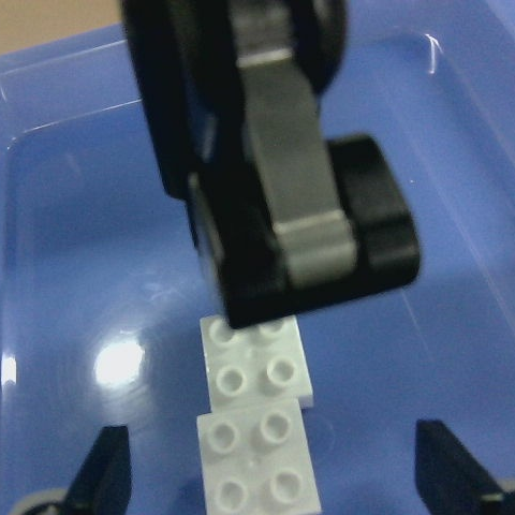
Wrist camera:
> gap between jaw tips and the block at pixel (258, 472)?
18 millimetres
